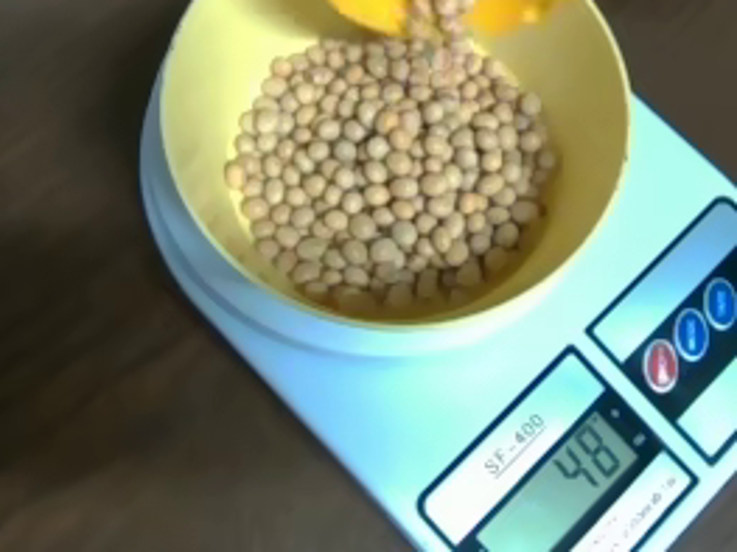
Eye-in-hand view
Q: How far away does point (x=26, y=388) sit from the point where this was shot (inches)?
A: Estimated at 11.4 in.
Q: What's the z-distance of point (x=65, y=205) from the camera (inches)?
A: Close to 12.2 in.
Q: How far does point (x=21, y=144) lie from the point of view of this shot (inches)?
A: The camera is 12.4 in from point (x=21, y=144).
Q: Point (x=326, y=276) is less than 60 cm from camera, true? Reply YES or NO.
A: YES
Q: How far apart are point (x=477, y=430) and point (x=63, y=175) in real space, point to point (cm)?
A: Roughly 16.4 cm in a straight line.
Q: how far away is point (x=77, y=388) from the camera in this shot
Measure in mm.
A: Somewhere near 291 mm.
